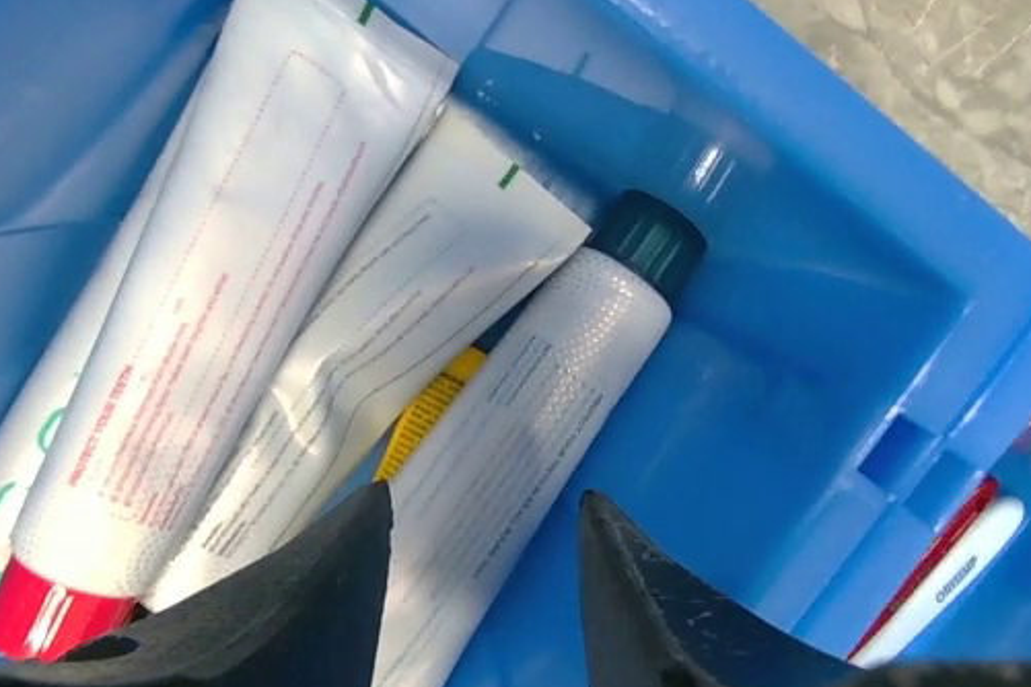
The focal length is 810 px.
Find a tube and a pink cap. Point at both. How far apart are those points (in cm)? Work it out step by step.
Tube: at (480, 486), depth ≈ 19.0 cm
Pink cap: at (36, 620), depth ≈ 16.8 cm
Difference in the image plane ≈ 9.6 cm
Depth difference = 19.0 − 16.8 = 2.2 cm
Distance = √(difference in the image plane² + depth difference²) = √(9.6² + 2.2²) = 9.8 cm
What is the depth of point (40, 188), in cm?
15.9
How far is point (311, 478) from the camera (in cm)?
20.0
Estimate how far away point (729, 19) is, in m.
0.103
